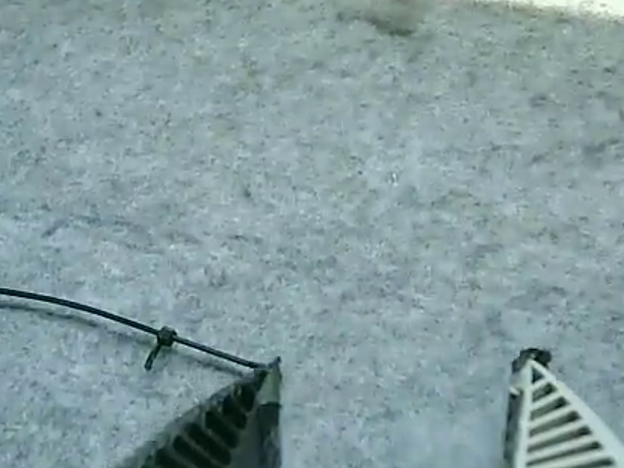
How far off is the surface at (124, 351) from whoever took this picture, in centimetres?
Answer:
21
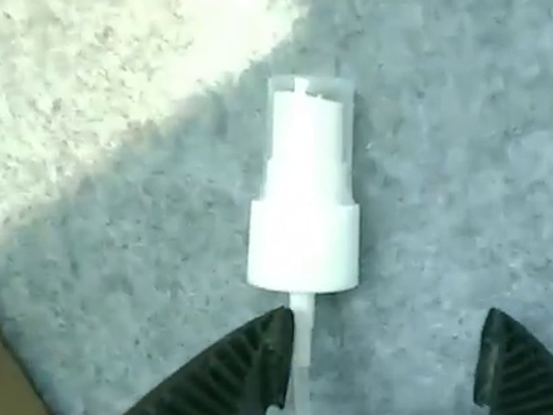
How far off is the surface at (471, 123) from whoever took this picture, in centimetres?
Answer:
12
